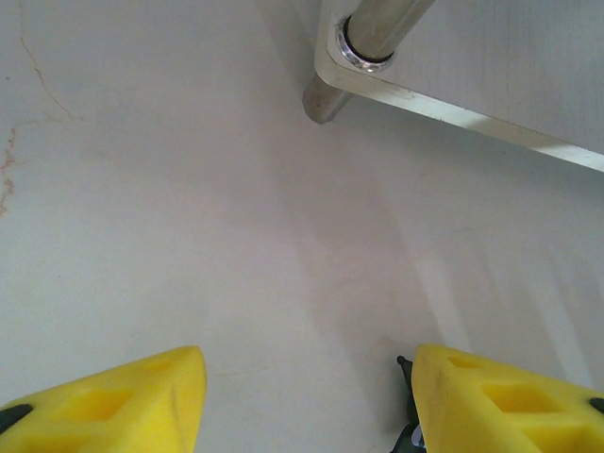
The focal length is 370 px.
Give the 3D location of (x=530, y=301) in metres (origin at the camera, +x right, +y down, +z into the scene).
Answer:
(0.161, 0.053, 0.259)

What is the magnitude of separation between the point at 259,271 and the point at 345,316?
5.7 centimetres

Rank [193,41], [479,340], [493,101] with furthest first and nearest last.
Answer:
[479,340]
[193,41]
[493,101]

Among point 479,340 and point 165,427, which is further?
point 479,340

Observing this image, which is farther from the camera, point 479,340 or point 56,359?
point 479,340

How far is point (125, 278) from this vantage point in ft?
0.600

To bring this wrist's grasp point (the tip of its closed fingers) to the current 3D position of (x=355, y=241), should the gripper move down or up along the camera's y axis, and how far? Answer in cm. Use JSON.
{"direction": "up", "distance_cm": 2.6}

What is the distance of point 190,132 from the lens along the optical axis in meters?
0.207

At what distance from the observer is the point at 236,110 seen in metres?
0.218

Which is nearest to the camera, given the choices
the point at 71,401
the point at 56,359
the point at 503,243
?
the point at 71,401

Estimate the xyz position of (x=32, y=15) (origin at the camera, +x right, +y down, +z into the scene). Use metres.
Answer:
(-0.141, -0.110, 0.192)

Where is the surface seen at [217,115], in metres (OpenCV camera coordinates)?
(-0.049, -0.064, 0.213)

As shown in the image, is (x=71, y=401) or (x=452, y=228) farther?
(x=452, y=228)

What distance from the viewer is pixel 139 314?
182mm

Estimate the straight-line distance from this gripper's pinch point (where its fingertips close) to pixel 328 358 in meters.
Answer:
0.121

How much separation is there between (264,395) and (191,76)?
181 mm

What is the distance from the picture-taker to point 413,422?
207mm

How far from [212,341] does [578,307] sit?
0.863 ft

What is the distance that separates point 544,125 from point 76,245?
0.829ft

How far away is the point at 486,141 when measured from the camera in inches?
10.80

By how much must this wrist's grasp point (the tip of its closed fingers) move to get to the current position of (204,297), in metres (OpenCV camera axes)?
(-0.053, 0.002, 0.099)

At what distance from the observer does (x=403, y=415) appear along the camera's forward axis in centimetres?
21.4

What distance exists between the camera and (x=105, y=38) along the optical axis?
202mm

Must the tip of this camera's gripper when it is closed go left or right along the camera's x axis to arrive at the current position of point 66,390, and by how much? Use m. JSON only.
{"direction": "left", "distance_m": 0.046}

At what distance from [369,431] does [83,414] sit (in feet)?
0.583

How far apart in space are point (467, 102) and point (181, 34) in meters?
0.165

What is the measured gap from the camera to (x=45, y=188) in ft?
0.589
